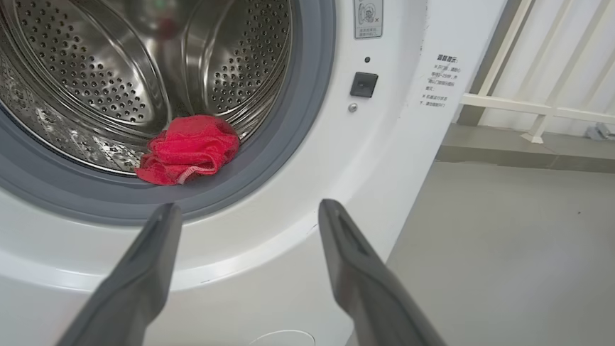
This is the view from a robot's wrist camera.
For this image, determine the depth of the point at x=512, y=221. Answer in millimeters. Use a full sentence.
Relative to the camera, the point at x=512, y=221 sits at a depth of 1141 millimeters.
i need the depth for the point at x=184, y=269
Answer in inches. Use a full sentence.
The z-distance from the camera to the point at x=184, y=269 is 14.5 inches.
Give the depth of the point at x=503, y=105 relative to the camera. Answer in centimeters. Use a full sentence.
Relative to the camera, the point at x=503, y=105 sits at a depth of 158.2 centimeters.
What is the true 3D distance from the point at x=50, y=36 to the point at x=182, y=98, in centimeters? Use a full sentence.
Taking depth into account, the point at x=50, y=36 and the point at x=182, y=98 are 23.3 centimeters apart.
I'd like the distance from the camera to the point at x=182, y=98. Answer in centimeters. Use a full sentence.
Looking through the camera, the point at x=182, y=98 is about 62.1 centimeters away.
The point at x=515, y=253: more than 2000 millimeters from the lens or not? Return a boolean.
False
